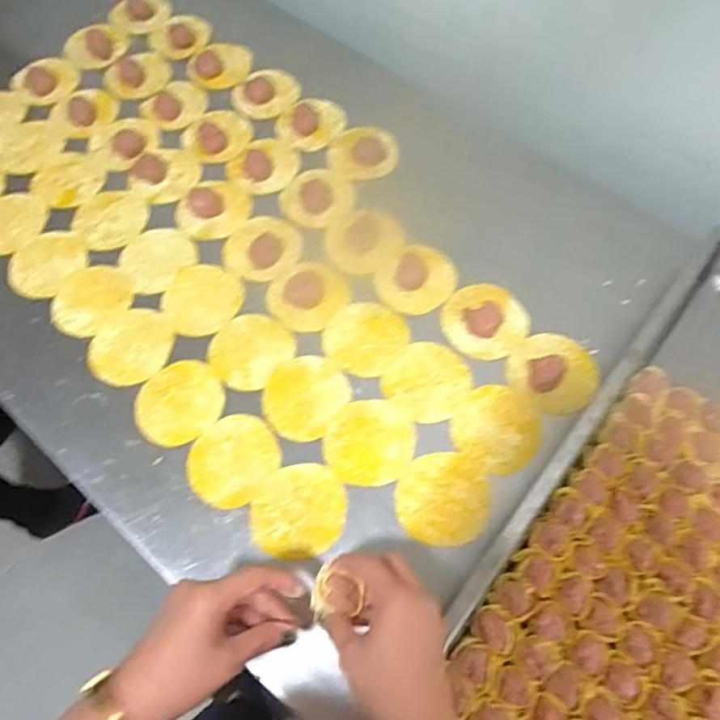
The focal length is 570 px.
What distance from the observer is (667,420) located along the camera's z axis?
0.50 metres

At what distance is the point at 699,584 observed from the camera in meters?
0.45

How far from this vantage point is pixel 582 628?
435 millimetres

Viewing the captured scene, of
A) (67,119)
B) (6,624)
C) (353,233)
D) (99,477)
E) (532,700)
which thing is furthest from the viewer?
(6,624)

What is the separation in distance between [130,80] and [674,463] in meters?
0.76

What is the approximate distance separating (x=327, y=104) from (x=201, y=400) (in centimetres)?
40.5

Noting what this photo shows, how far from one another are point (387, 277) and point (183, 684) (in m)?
0.40

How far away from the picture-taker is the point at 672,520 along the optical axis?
46.8 cm

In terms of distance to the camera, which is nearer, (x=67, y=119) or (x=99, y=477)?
(x=99, y=477)

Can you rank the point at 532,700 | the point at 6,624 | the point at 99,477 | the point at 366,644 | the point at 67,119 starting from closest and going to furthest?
the point at 366,644
the point at 532,700
the point at 99,477
the point at 67,119
the point at 6,624

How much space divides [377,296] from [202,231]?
0.21 meters

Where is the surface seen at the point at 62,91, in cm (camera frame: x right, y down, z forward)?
(-37.8, -34.1, 73.0)

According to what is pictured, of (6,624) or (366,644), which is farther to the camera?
(6,624)

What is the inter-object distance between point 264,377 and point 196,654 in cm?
26.2

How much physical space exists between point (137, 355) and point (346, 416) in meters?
0.22

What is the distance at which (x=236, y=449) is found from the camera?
1.748 ft

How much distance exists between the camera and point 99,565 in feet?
4.12

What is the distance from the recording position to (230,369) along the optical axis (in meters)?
0.57

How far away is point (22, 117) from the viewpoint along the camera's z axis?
712 millimetres

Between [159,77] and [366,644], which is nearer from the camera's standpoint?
[366,644]

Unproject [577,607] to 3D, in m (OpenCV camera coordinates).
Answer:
(0.167, 0.190, 0.441)

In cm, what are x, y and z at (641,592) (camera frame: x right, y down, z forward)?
(21.9, 18.0, 44.6)

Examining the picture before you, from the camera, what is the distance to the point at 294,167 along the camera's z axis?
2.224ft
